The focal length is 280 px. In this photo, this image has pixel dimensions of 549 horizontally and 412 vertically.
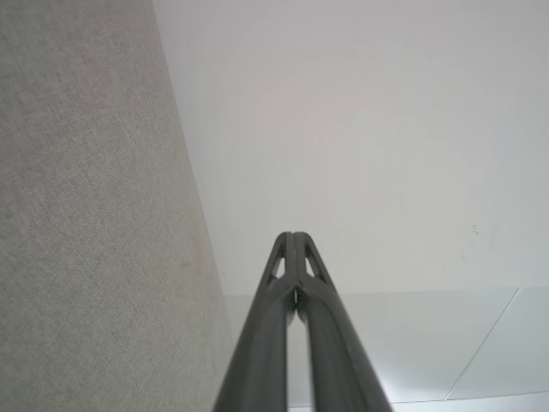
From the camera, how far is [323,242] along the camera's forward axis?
2.378 ft

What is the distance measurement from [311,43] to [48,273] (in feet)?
1.559

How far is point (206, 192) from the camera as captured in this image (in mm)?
664

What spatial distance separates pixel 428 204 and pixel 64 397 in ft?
2.187

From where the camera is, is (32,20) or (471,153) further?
(471,153)

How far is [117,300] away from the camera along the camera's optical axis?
0.229 meters

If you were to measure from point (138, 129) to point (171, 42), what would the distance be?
310mm

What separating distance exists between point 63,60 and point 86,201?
3.54 inches

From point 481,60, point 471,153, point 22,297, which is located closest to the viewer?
point 22,297

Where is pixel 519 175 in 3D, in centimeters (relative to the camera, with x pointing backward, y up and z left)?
(-55.3, 6.3, -52.0)

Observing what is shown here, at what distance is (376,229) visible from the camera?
27.17 inches

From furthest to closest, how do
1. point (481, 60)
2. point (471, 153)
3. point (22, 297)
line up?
point (471, 153)
point (481, 60)
point (22, 297)

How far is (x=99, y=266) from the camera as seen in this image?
0.210 metres

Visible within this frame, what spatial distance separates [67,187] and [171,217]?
0.148 m

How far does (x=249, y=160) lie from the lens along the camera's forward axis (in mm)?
609

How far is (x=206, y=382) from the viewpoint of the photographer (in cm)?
43.9

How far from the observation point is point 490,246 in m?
0.667

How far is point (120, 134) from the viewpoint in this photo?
0.770 feet

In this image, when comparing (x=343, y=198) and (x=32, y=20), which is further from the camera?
(x=343, y=198)

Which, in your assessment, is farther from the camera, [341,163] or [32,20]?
[341,163]

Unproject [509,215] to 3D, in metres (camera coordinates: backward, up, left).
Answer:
(-0.611, -0.023, -0.546)

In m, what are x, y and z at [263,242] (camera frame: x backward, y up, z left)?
(-0.746, -0.096, 0.027)

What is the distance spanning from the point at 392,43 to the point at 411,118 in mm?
142
